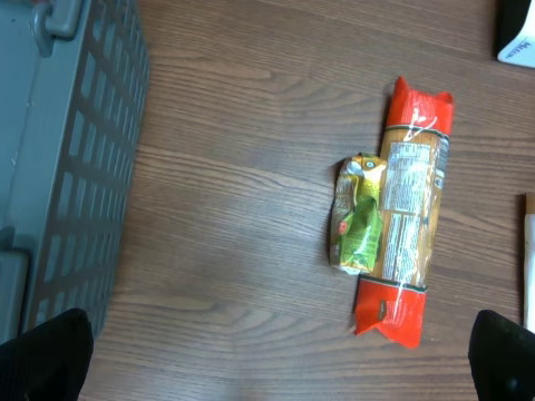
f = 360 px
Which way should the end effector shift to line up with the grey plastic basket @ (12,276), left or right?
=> Left
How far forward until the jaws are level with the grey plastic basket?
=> 5.2 cm
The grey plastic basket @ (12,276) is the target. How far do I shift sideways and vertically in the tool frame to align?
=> Left 11.1 cm; down 2.3 cm
